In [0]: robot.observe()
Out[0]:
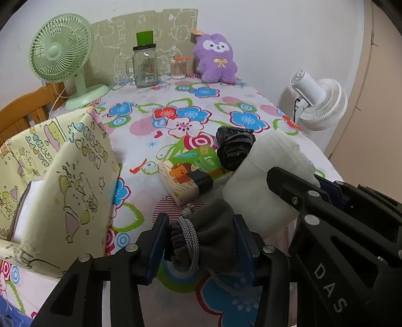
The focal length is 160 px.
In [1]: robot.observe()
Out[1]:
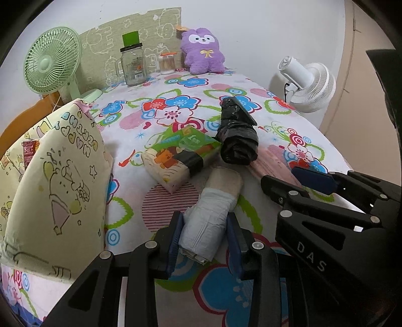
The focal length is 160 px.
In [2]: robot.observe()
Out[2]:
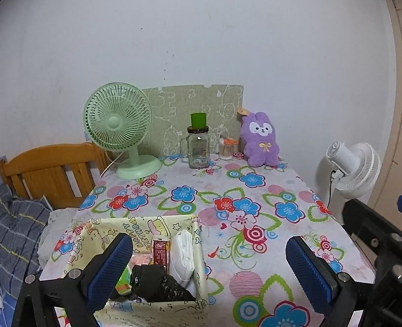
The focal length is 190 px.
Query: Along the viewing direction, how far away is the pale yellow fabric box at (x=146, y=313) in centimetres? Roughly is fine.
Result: 15 cm
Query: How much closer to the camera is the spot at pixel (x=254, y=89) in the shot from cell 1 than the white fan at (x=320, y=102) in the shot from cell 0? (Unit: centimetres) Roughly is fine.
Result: 21 cm
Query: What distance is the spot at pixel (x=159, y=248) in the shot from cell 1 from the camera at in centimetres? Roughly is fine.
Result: 8 cm
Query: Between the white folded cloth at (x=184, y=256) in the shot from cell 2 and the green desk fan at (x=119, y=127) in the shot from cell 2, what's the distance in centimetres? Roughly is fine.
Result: 40 cm
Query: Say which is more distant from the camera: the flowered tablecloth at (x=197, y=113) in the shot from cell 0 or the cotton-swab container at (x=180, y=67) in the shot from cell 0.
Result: the cotton-swab container
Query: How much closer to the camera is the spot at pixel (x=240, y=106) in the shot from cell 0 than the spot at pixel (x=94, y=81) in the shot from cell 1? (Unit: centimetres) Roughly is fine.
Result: 6 cm
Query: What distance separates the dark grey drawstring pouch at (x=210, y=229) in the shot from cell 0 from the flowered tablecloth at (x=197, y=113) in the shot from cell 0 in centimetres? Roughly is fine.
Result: 26 cm
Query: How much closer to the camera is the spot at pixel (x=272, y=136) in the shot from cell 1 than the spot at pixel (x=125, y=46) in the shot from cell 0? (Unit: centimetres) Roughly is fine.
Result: 24 cm
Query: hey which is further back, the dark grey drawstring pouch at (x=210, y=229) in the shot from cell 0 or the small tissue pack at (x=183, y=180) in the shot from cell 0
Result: the small tissue pack
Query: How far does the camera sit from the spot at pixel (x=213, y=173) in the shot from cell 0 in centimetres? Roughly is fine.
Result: 18 cm
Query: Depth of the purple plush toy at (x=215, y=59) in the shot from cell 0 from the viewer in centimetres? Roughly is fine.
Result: 45 cm
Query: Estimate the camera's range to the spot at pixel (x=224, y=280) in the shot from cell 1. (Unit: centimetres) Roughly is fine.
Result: 10 cm
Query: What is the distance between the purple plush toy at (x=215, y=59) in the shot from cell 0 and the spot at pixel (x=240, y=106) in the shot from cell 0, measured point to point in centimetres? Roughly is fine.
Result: 23 cm
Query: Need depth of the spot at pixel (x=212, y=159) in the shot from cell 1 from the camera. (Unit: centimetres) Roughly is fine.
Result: 16 cm
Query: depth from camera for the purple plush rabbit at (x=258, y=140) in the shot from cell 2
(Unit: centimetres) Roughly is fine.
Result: 64 cm
